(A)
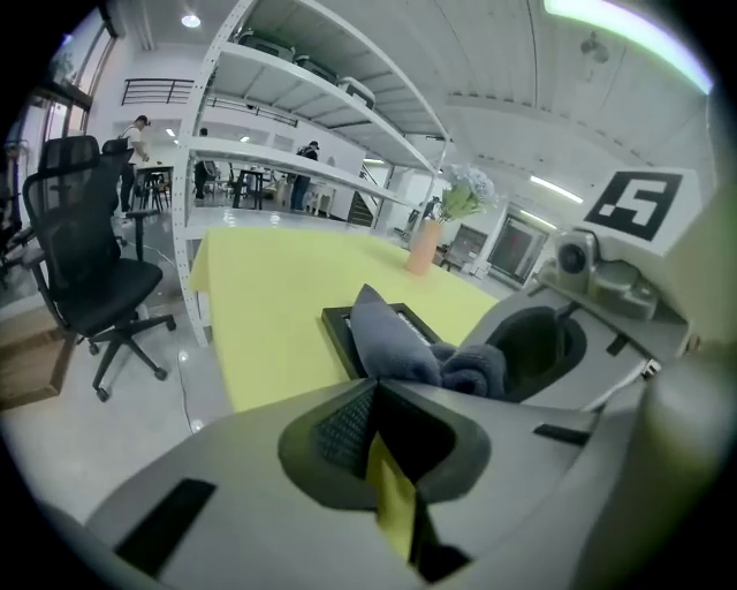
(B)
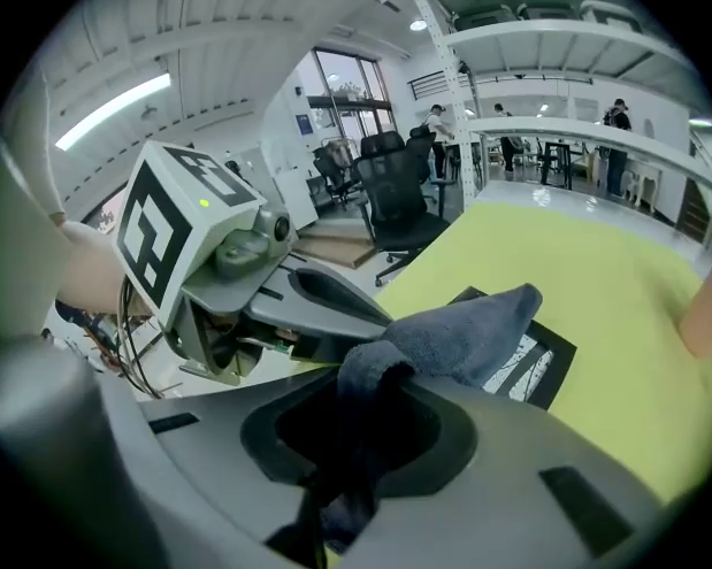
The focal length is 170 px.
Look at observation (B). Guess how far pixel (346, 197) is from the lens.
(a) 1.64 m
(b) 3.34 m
b
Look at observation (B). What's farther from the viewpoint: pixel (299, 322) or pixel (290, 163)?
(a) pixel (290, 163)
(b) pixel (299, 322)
a
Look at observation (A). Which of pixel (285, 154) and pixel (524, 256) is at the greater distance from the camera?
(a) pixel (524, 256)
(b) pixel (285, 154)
a
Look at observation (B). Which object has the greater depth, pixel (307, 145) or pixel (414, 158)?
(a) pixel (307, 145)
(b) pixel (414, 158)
a
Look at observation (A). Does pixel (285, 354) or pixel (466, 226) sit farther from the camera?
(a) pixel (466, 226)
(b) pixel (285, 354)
a
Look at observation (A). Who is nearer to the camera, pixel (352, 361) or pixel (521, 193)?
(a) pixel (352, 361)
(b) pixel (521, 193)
a
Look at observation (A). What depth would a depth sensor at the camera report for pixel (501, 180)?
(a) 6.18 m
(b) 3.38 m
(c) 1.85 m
b
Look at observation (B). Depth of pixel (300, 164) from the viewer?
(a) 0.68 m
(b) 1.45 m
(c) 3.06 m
c
